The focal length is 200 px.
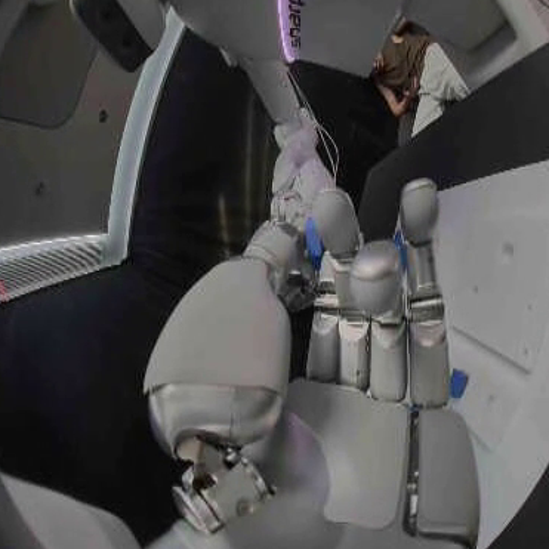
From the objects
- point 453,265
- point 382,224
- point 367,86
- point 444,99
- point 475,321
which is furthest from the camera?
point 367,86

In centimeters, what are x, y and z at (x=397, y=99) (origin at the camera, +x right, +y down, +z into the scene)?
(95.3, -113.6, 115.8)

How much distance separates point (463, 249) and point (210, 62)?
1.826 metres

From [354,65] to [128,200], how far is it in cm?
178.3

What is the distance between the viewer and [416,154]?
0.332 m

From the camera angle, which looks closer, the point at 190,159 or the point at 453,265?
the point at 453,265

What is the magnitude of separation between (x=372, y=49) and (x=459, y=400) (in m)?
0.372

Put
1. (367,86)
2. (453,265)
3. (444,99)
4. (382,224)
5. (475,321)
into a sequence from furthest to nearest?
(367,86) > (444,99) > (382,224) > (453,265) > (475,321)

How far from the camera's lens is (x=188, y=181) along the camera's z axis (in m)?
1.394

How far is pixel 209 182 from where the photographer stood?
1.393 metres

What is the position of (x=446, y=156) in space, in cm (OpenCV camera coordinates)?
(28.1, -15.9, 22.8)

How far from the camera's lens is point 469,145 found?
170 mm

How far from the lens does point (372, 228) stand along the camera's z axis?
1.799 feet

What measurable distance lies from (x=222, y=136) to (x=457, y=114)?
146.9 centimetres

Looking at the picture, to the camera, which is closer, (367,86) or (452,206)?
(452,206)

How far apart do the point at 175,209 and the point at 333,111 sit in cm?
133.0

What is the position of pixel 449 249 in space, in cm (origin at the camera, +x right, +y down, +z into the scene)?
(23.1, -2.6, 19.9)

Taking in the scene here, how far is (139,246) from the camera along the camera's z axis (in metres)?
1.495

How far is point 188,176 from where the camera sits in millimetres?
1386

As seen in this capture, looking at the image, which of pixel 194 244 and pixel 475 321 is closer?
pixel 475 321

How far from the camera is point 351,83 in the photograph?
3.933 feet

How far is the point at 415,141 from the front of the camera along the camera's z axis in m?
0.344

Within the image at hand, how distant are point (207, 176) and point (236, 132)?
0.336 m
